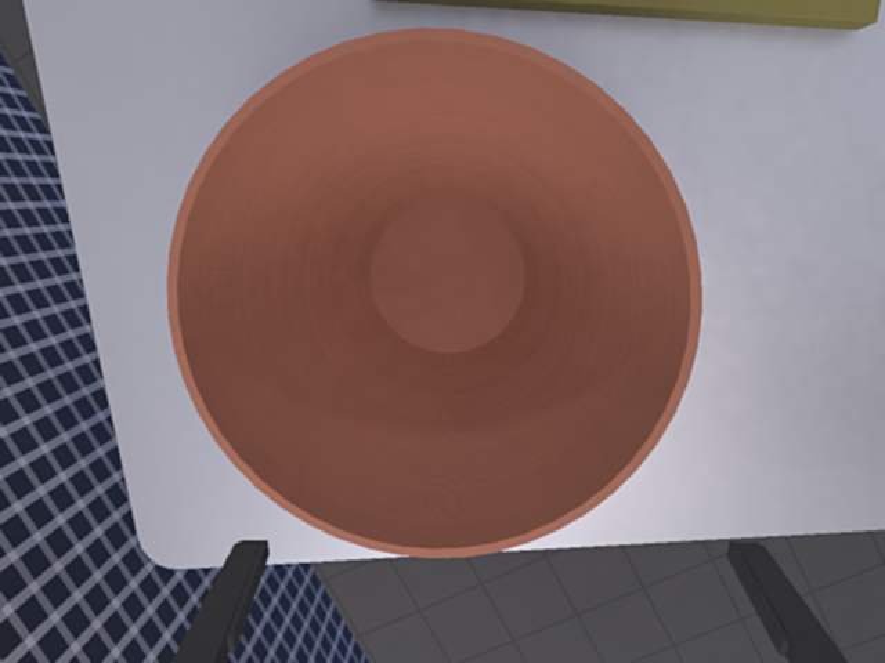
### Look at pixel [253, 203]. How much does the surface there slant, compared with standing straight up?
25 degrees

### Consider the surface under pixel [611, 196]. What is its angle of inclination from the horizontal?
64 degrees

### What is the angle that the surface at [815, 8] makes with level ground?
1 degree

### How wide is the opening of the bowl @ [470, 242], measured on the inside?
0.154 m

